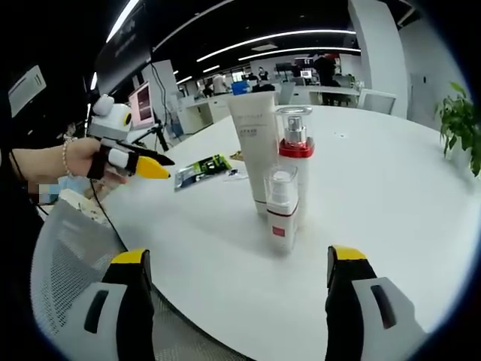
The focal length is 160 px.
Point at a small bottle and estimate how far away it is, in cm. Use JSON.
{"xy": [281, 180], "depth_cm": 13.3}
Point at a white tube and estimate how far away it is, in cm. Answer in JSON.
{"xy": [251, 109], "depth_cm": 16.9}
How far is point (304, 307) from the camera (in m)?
0.12
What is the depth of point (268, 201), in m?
0.15
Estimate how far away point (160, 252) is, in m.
0.23
